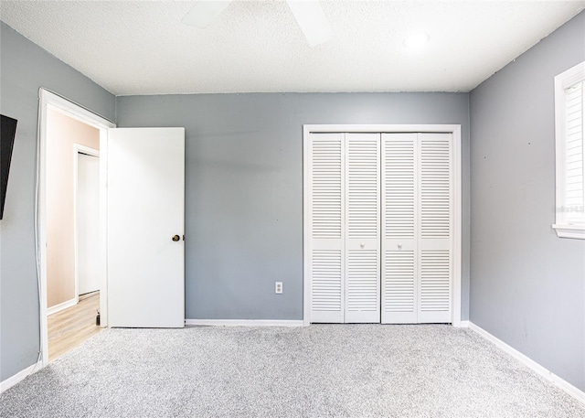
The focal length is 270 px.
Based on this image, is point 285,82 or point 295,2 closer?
point 295,2

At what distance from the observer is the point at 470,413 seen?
1518mm

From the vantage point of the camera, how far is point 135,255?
2.65m

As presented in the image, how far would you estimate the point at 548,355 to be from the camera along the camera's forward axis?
1.83m

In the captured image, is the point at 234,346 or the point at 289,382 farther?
the point at 234,346

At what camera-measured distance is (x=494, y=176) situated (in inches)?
92.8

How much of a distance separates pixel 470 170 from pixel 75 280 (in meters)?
4.71

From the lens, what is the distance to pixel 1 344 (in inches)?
67.2

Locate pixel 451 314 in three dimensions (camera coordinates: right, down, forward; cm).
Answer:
(158, 105, 270)

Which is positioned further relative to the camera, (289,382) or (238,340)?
(238,340)

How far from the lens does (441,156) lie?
2.70 m

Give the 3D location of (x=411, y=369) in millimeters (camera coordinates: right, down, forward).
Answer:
(849, 1145, 1926)

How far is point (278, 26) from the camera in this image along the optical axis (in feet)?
5.80

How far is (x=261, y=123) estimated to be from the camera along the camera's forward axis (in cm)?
273

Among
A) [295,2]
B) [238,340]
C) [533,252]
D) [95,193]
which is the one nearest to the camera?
[295,2]

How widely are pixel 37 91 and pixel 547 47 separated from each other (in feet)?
11.7

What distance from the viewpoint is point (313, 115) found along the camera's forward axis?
8.91 feet

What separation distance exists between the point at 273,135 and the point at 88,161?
9.12 ft

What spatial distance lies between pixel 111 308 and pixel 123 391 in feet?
3.93

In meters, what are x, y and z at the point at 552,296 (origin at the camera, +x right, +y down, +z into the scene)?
(1.73, 0.59, 1.80)

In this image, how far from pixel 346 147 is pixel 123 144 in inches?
86.5

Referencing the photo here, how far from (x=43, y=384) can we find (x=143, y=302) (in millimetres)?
914

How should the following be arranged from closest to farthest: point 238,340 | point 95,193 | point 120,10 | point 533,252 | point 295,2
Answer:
point 295,2 < point 120,10 < point 533,252 < point 238,340 < point 95,193
